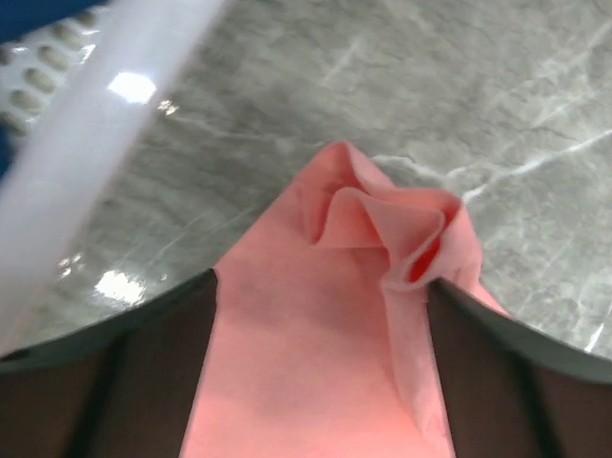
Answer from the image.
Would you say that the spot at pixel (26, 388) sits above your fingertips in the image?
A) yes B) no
B
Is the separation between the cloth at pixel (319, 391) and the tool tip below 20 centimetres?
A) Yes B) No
A
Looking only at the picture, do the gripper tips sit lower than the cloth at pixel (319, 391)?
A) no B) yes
A
